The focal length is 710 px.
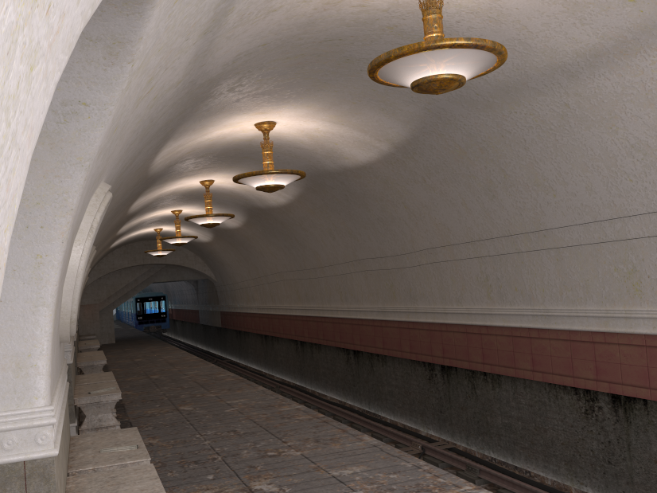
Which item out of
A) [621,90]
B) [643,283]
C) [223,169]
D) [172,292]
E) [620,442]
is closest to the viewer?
[621,90]

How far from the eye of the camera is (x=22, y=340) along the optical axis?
143 inches

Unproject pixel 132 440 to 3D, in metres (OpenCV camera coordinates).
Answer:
(-1.73, 1.71, 6.22)

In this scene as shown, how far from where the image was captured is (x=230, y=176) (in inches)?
547

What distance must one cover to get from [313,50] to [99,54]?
4076 mm

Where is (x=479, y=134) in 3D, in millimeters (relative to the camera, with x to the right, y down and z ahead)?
(1745, -1288, 8170)

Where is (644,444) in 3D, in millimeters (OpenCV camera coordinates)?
(3354, 2101, 7407)

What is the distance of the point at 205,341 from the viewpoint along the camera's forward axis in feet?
112

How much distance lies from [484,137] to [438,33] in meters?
3.24

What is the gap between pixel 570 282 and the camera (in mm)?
8196

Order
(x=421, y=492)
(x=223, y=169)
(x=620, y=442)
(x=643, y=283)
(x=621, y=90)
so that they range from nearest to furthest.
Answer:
(x=421, y=492) < (x=621, y=90) < (x=643, y=283) < (x=620, y=442) < (x=223, y=169)

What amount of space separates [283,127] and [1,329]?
6857mm

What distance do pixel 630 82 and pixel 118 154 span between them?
4270 mm

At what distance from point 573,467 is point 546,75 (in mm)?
4811

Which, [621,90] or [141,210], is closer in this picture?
[621,90]

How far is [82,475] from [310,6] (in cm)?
391

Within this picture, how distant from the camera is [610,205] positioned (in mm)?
7230

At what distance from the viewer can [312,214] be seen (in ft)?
47.7

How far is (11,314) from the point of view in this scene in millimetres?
3618

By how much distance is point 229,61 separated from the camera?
6048 mm

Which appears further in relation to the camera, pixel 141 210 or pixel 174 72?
pixel 141 210

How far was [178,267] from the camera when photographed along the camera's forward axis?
3060 centimetres

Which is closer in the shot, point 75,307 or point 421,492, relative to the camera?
point 75,307
